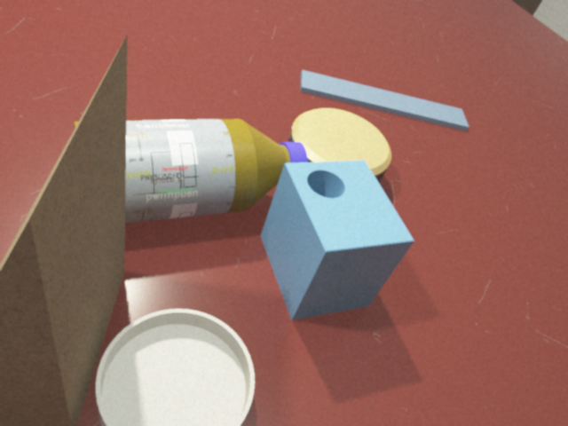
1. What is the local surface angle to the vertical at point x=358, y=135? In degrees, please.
90
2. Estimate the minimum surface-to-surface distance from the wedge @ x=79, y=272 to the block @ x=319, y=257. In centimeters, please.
9
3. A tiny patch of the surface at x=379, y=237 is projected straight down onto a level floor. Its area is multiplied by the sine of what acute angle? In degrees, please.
90
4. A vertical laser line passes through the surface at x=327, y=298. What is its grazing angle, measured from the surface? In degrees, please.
0
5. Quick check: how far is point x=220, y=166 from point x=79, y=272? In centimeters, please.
14
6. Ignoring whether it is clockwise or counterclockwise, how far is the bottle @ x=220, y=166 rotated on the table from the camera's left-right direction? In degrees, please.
20
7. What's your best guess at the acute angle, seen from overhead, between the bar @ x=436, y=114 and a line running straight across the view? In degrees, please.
2
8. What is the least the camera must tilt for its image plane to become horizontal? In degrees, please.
45
